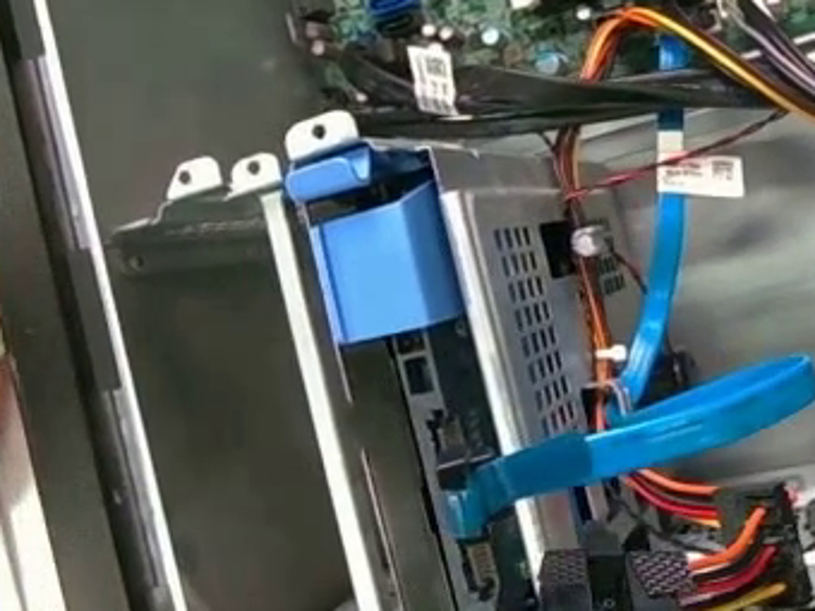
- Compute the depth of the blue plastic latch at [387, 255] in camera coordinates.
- 198mm or so.
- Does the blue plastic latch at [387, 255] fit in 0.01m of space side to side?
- No.
